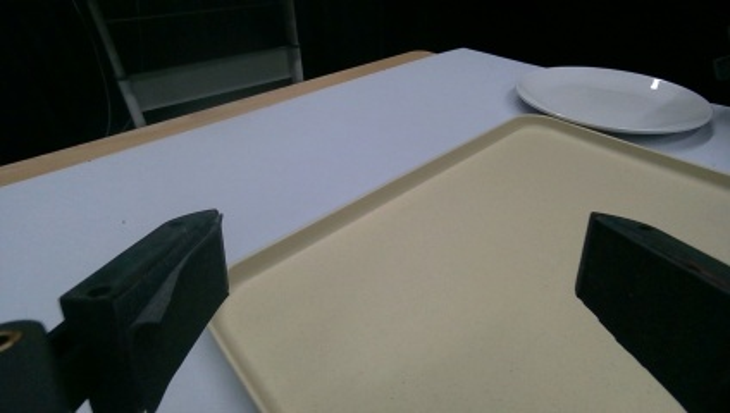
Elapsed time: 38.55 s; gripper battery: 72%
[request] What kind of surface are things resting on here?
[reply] They are resting on a pale, whitish tabletop with a wood-coloured edge.
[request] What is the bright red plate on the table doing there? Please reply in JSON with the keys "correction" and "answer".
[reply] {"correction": "The plate is white, not bright red.", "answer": "It is sitting empty near the far edge of the table, beside the tray."}
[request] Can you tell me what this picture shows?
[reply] Two dark gripper fingers reach over a beige tray on a pale table, with a white plate near the far edge and a dark background behind.
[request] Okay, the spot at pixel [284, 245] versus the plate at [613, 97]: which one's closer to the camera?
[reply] That would be the spot at pixel [284, 245].
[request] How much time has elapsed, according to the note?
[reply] 38.55 s
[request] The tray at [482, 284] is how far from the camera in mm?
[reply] The depth is 233 millimeters.
